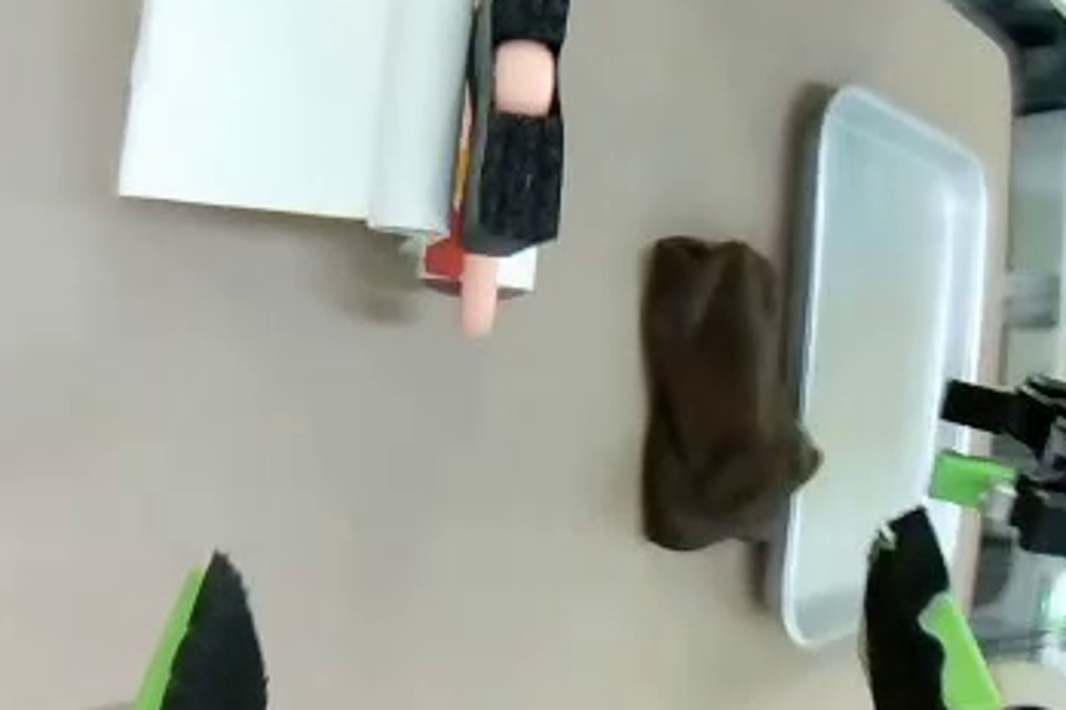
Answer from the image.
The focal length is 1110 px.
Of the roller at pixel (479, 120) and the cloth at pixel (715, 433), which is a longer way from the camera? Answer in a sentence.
Of the roller at pixel (479, 120) and the cloth at pixel (715, 433), the more distant from the viewpoint is the cloth.
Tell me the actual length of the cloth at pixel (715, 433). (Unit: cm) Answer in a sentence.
Based on the photo, the length of the cloth at pixel (715, 433) is estimated at 15.5 centimetres.
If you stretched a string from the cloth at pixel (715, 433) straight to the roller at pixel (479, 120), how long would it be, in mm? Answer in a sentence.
The cloth at pixel (715, 433) and the roller at pixel (479, 120) are 324 millimetres apart.
